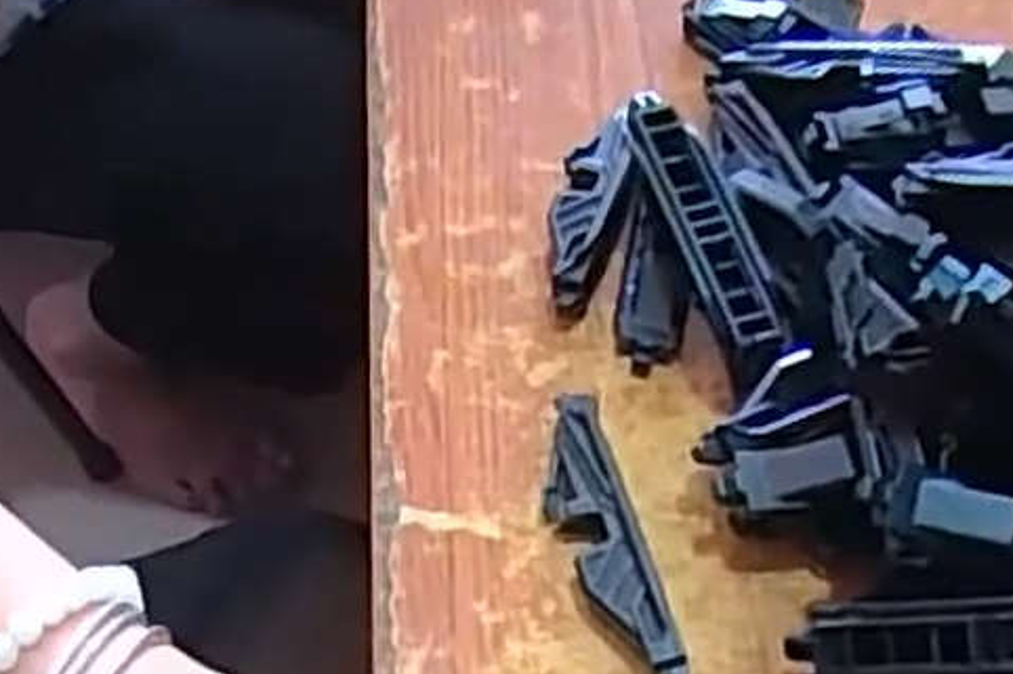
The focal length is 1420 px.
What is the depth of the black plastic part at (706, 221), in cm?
38.4
